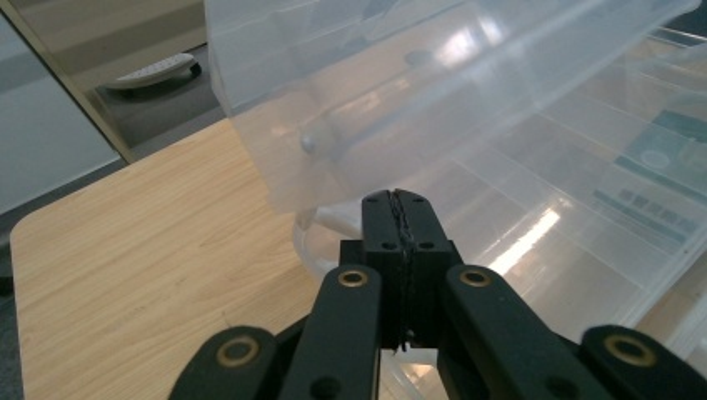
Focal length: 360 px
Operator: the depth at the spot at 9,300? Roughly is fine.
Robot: It's 105 centimetres away.
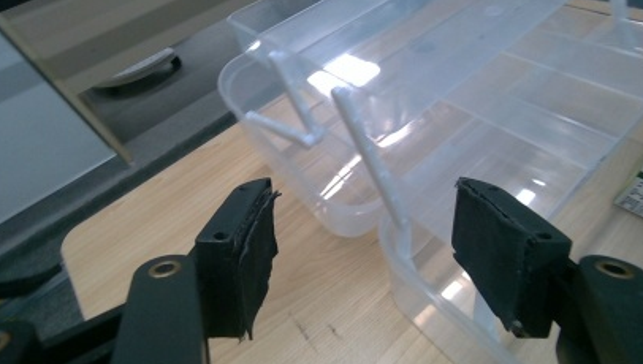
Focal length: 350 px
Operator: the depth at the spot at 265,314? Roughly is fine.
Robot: It's 31 centimetres away.
